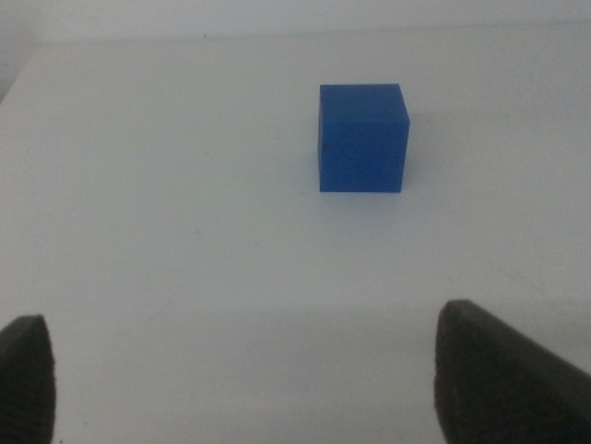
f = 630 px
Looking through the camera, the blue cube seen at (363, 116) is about 35.4 centimeters away.
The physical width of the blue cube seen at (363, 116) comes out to 4.8 centimeters.
